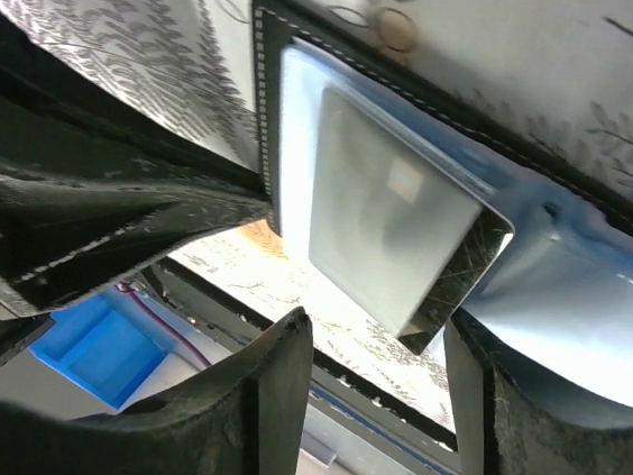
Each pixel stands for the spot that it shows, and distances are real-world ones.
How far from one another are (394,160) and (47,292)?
118mm

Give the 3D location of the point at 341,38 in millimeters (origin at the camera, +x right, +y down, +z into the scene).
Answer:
(6, -44, 108)

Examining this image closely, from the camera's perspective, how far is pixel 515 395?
2.98 inches

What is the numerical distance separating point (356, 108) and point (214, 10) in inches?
1.88

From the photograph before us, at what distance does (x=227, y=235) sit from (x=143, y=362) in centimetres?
65.9

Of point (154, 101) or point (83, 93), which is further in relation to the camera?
point (154, 101)

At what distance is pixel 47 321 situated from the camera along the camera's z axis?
438 millimetres

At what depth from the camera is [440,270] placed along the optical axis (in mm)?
126

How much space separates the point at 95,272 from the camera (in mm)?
169

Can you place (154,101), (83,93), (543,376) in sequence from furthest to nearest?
(154,101)
(83,93)
(543,376)

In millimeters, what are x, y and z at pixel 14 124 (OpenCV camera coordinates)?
(-64, -24, 114)

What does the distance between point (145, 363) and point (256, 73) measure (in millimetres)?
789

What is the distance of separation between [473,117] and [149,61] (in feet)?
0.384

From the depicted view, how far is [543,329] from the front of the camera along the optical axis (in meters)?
0.121

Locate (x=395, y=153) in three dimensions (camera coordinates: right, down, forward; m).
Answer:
(0.019, -0.020, 0.113)

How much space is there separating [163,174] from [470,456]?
110mm

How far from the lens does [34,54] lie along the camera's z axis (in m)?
0.128

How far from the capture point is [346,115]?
0.381ft

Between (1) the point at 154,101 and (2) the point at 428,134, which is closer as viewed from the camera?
(2) the point at 428,134

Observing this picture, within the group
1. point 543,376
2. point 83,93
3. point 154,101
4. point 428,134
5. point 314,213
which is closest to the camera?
point 543,376

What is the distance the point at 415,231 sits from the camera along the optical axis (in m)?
0.124

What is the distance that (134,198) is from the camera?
0.494 feet

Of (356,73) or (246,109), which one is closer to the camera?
(356,73)
